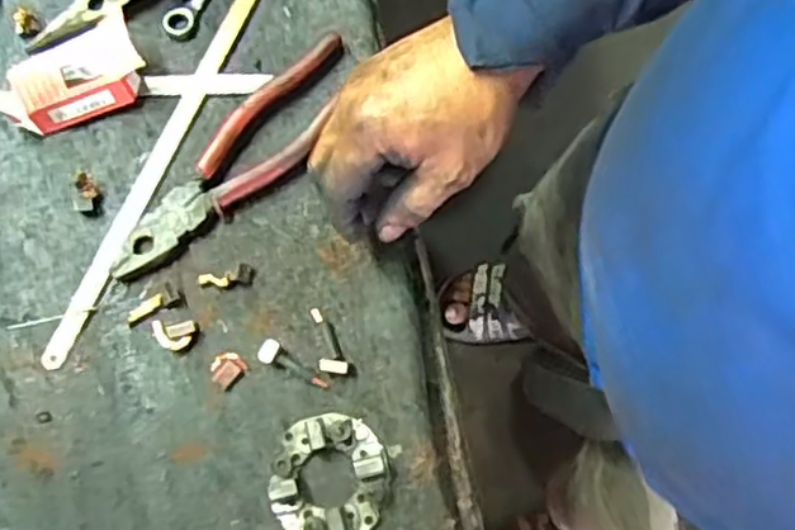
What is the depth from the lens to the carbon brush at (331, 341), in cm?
48.9
